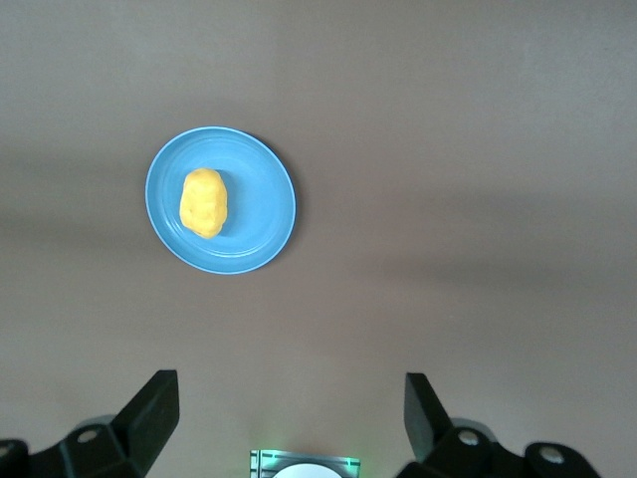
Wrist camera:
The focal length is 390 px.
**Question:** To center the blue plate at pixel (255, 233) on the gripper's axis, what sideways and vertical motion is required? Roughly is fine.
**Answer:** Needs 76 mm to the left and 26 mm up to point at the blue plate at pixel (255, 233).

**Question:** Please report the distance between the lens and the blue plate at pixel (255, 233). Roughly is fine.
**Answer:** The camera is 533 mm from the blue plate at pixel (255, 233).

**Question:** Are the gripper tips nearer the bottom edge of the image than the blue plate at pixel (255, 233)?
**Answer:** Yes.

